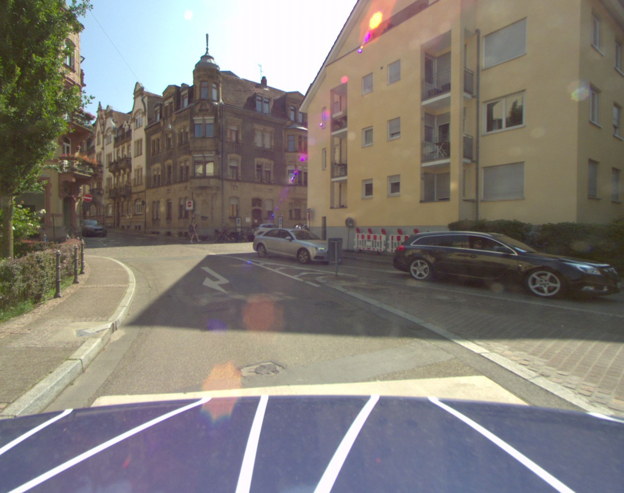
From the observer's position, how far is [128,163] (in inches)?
1419

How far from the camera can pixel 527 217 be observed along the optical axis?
13837 mm

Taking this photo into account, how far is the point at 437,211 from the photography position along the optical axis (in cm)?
1500

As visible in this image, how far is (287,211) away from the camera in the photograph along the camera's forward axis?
110 ft

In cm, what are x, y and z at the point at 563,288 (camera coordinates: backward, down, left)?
(-765, 85, -506)

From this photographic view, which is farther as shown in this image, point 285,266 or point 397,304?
point 285,266

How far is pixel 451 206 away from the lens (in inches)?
573

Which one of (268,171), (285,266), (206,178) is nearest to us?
(285,266)

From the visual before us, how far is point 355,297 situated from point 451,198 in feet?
29.2

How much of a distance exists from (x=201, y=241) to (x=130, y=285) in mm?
18795

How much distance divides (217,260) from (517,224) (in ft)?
40.8

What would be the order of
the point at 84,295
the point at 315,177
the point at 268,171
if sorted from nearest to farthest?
1. the point at 84,295
2. the point at 315,177
3. the point at 268,171

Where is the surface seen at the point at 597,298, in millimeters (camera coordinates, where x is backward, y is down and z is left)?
(-7650, 1030, -5677)

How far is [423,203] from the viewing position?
51.7 ft

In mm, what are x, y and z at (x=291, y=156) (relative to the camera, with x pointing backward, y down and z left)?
(-33056, -9194, 2327)

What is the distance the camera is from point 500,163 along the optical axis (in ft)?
47.2

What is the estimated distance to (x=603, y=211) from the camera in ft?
48.7

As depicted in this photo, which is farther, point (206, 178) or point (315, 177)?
point (206, 178)

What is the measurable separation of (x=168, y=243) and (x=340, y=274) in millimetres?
16832

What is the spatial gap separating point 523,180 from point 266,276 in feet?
35.4

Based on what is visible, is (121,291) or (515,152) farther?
(515,152)

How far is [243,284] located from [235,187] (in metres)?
21.8

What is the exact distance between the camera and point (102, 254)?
15.7 m
